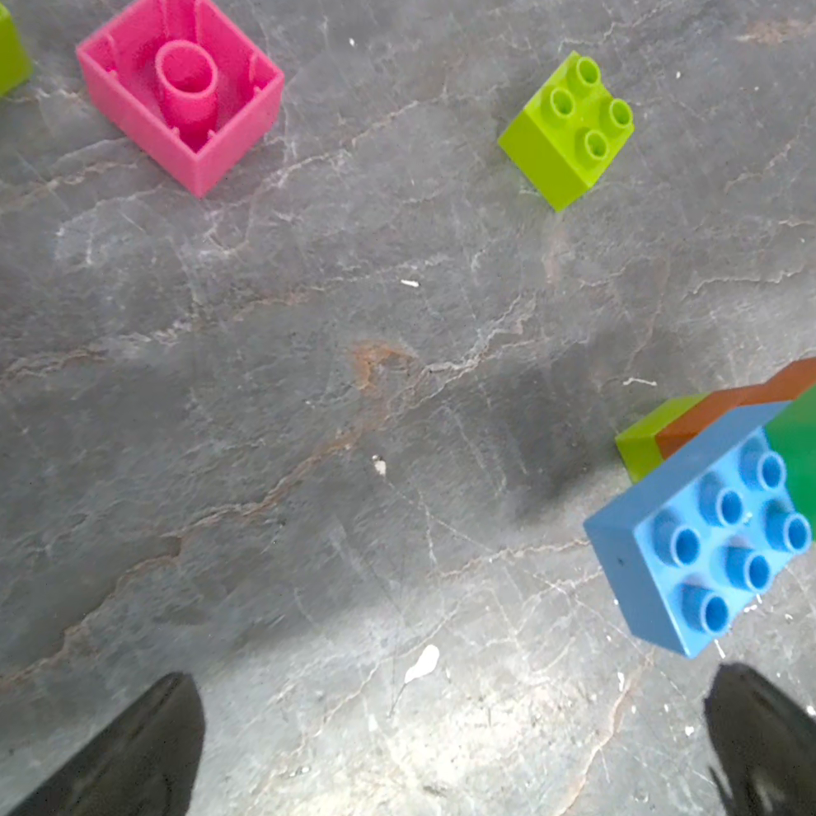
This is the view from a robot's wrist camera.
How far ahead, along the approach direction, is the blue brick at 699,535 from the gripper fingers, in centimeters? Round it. ~3 centimeters
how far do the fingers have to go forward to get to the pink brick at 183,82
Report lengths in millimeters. ~91 millimeters
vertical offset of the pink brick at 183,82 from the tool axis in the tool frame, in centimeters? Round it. Up by 9 centimeters
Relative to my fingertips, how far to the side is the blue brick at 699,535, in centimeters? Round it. Right by 6 centimeters
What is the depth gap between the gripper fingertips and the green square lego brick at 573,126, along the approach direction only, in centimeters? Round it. ~13 centimeters
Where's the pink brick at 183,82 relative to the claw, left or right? Left
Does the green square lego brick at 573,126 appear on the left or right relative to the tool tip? Right
